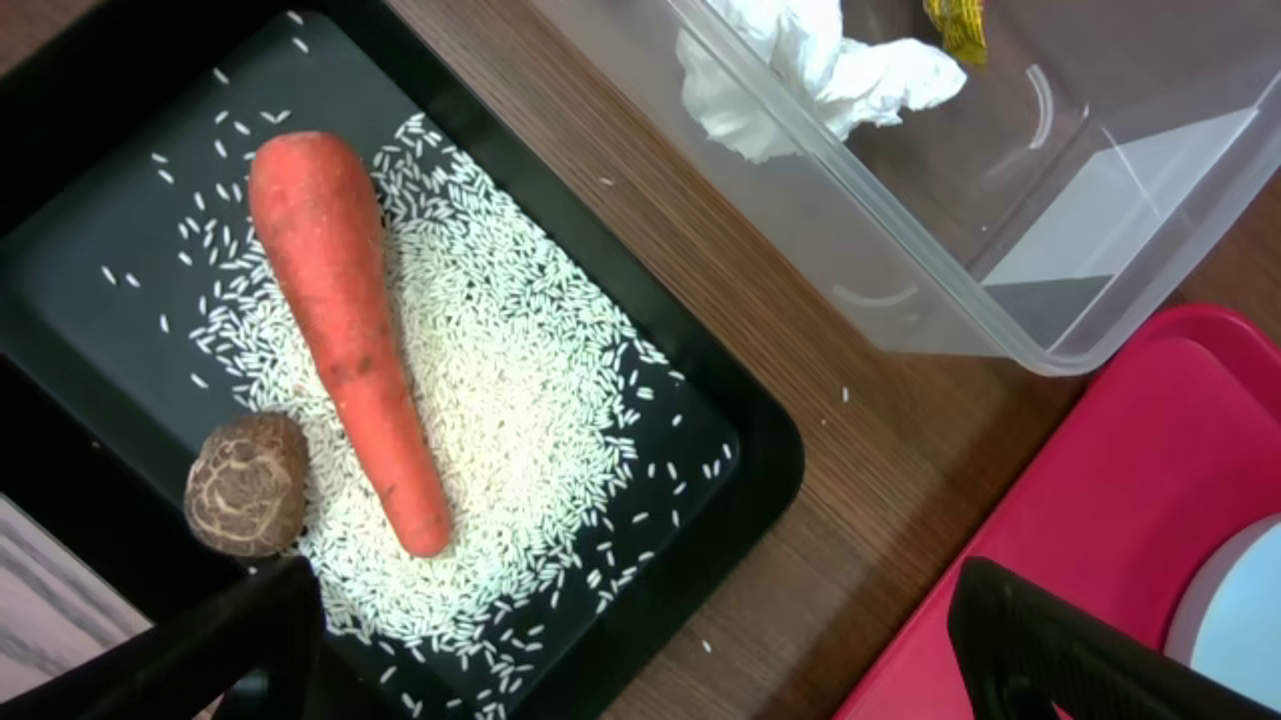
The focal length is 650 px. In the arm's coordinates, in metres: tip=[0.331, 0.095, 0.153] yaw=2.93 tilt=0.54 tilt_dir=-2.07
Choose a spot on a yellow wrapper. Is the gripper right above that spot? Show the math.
Yellow wrapper: pixel (967, 37)
Going straight down, the gripper lands at: (569, 471)
Error right in the picture ~ 0.152 m
Error up in the picture ~ 0.174 m
Picture right, in the arm's axes = (cos(yaw), sin(yaw)) = (cos(2.93), sin(2.93)) = (-0.978, 0.210)
Picture up, in the arm's axes = (-sin(yaw), cos(yaw)) = (-0.210, -0.978)
Move = error right * picture right + error up * picture up = 0.152 * (-0.978, 0.210) + 0.174 * (-0.210, -0.978) = (-0.185, -0.138) m
New position = tip + move = (0.331, 0.095) + (-0.185, -0.138) = (0.146, -0.043) m
Length of the move = sqrt((-0.185)**2 + (-0.138)**2) = 0.231 m
Lined up (within 0.02 m)? 0.231 >= 0.02, so no
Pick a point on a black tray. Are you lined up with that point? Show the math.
Black tray: pixel (113, 377)
Going straight down, the gripper lands at: (569, 471)
Error right in the picture ~ -0.162 m
Error up in the picture ~ 0.035 m
Picture right, in the arm's axes = (cos(yaw), sin(yaw)) = (cos(2.93), sin(2.93)) = (-0.978, 0.210)
Picture up, in the arm's axes = (-sin(yaw), cos(yaw)) = (-0.210, -0.978)
Move = error right * picture right + error up * picture up = -0.162 * (-0.978, 0.210) + 0.035 * (-0.210, -0.978) = (0.151, -0.068) m
New position = tip + move = (0.331, 0.095) + (0.151, -0.068) = (0.482, 0.027) m
Length of the move = sqrt(0.151**2 + (-0.068)**2) = 0.166 m
Lined up (within 0.02 m)? 0.166 >= 0.02, so no
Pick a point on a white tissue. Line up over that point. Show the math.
White tissue: pixel (855, 81)
Going straight down, the gripper lands at: (569, 471)
Error right in the picture ~ 0.099 m
Error up in the picture ~ 0.146 m
Picture right, in the arm's axes = (cos(yaw), sin(yaw)) = (cos(2.93), sin(2.93)) = (-0.978, 0.210)
Picture up, in the arm's axes = (-sin(yaw), cos(yaw)) = (-0.210, -0.978)
Move = error right * picture right + error up * picture up = 0.099 * (-0.978, 0.210) + 0.146 * (-0.210, -0.978) = (-0.127, -0.122) m
New position = tip + move = (0.331, 0.095) + (-0.127, -0.122) = (0.204, -0.027) m
Length of the move = sqrt((-0.127)**2 + (-0.122)**2) = 0.176 m
Lined up before moving (within 0.02 m)? 0.176 >= 0.02, so no
